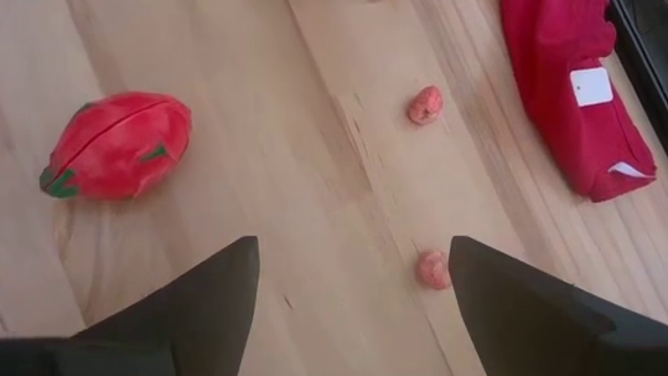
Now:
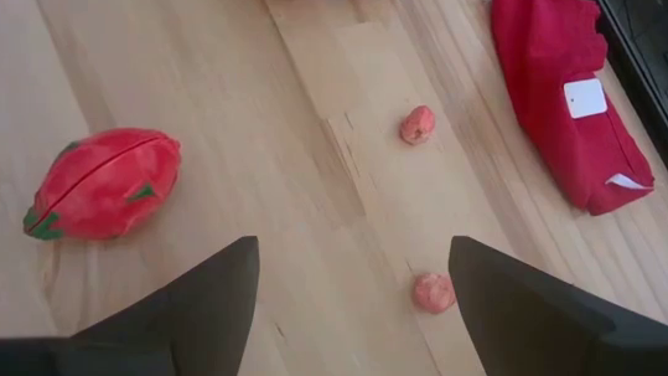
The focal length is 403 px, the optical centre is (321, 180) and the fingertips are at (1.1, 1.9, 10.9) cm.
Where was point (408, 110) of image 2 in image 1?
[416, 90]
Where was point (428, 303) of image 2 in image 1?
[431, 279]
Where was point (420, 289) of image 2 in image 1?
[424, 266]
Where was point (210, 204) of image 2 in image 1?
[219, 172]
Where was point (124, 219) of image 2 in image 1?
[137, 179]
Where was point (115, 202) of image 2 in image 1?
[128, 162]
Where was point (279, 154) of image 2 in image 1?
[288, 128]
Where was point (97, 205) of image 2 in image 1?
[110, 164]
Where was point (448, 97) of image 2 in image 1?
[455, 79]
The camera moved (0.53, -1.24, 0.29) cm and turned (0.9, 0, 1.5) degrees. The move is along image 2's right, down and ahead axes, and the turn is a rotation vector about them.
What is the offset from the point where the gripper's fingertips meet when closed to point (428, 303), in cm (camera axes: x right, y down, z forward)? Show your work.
Match in image 1: (431, 279)
Lens distortion: small
Corrected for the turn = (431, 279) rotated by (-0.9, 0, -1.5) degrees = (434, 283)
Parallax in y = 283 − 303 = -20 px
Pixels from centre = 283 − 180 = 103 px
Depth = (focal length × move down − pixels from centre × move ahead) / parallax = (403 × (-1.24) − 103 × 0.29) / (-20) = (-499.72 − 29.87) / (-20) = -529.59 / (-20) = 26.5 cm
Right of the camera = (x − centre x) × depth / focal length = (428 − 321) × 26.5 / 403 = 7.0 cm
Down from the camera = (y − centre y) × depth / focal length = (303 − 180) × 26.5 / 403 = 8.1 cm
Offset = (right, down, depth) − fingertips = (7.0, 8.1, 26.5) − (1.1, 1.9, 10.9) = (5.9, 6.2, 15.6) cm
If I closed now, would that point be between the fingertips? no
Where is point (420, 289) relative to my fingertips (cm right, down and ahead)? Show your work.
Match in image 1: (424, 266)
Lens distortion: small
Corrected for the turn = (424, 266) rotated by (-0.9, 0, -1.5) degrees = (427, 270)
Parallax in y = 270 − 289 = -19 px
Pixels from centre = 270 − 180 = 90 px
Depth = (focal length × move down − pixels from centre × move ahead) / parallax = (403 × (-1.24) − 90 × 0.29) / (-19) = (-499.72 − 26.1) / (-19) = -525.82 / (-19) = 27.7 cm
Right of the camera = (x − centre x) × depth / focal length = (420 − 321) × 27.7 / 403 = 6.8 cm
Down from the camera = (y − centre y) × depth / focal length = (289 − 180) × 27.7 / 403 = 7.5 cm
Offset = (right, down, depth) − fingertips = (6.8, 7.5, 27.7) − (1.1, 1.9, 10.9) = (5.7, 5.6, 16.8) cm
If I closed now, would that point be between the fingertips? no
